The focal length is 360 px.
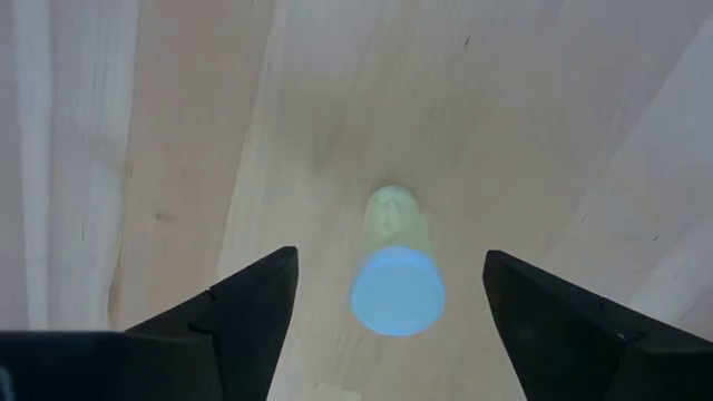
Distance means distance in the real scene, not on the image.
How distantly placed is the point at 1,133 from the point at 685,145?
279mm

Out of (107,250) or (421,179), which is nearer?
(421,179)

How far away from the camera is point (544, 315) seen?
0.08 metres

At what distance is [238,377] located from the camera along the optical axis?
6.7cm

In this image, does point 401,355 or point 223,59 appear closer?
point 223,59

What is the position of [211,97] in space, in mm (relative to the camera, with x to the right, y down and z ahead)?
(-59, -42, 141)

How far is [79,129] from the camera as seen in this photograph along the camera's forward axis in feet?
0.49

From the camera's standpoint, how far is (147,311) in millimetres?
189

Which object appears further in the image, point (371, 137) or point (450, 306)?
point (450, 306)

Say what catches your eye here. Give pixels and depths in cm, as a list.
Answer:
- small medicine bottle [398, 267]: 9.7 cm

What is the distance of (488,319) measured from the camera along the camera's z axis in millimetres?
177

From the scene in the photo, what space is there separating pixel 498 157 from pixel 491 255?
0.06 m

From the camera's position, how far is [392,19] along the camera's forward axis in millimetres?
126

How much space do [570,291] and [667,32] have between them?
108 mm

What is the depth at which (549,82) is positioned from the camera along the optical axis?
13.1cm

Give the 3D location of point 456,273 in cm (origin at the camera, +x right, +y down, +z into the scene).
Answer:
(4.5, 3.2, 16.7)

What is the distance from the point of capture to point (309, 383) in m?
0.20

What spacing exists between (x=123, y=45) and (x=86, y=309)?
0.14 meters
